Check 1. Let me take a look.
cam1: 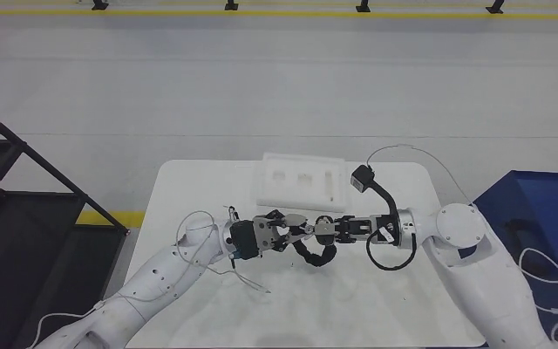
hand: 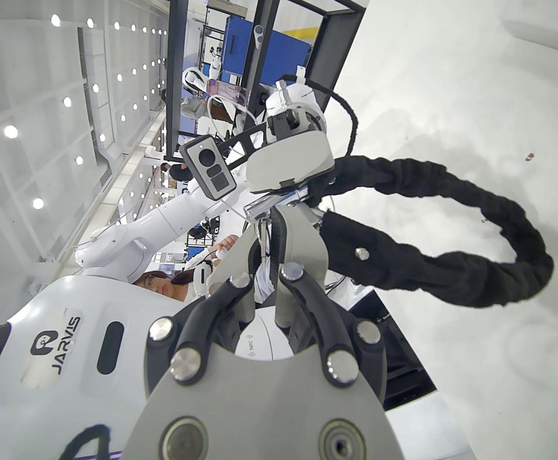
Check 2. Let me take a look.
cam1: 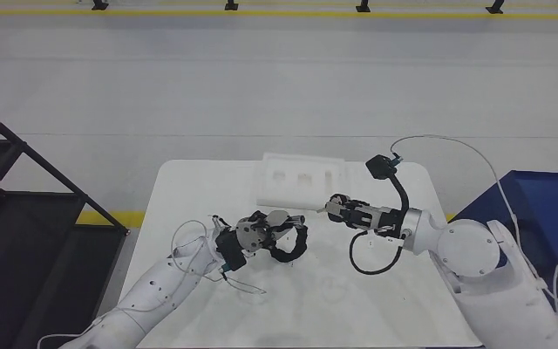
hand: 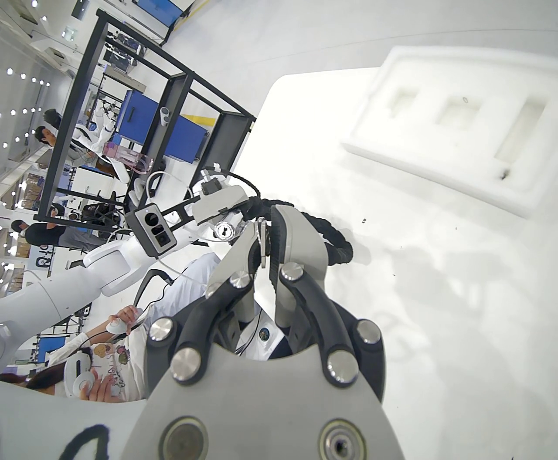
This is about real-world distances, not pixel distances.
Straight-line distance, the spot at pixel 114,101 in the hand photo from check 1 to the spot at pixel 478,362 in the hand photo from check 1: 765 cm.
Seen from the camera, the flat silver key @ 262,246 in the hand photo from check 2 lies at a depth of 11 cm.
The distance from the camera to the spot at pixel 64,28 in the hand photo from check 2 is 421 cm.
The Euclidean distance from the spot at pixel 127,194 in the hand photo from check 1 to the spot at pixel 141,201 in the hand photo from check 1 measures 57 cm.
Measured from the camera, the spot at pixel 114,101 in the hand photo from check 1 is 538 cm away.
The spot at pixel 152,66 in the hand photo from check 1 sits 630 cm from the camera.
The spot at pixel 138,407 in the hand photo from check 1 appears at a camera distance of 24 cm.
